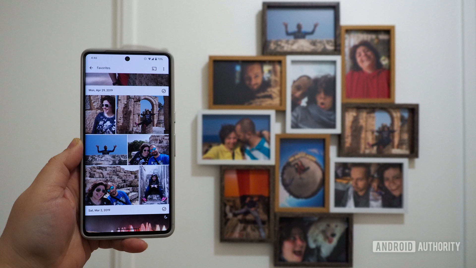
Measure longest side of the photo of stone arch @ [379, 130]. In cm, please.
Around 16.7 cm
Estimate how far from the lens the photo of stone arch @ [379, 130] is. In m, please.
Around 0.764 m
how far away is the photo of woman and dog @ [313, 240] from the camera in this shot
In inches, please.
Around 30.2 in
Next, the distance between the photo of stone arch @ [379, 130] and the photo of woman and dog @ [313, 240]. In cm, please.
Around 28.4 cm
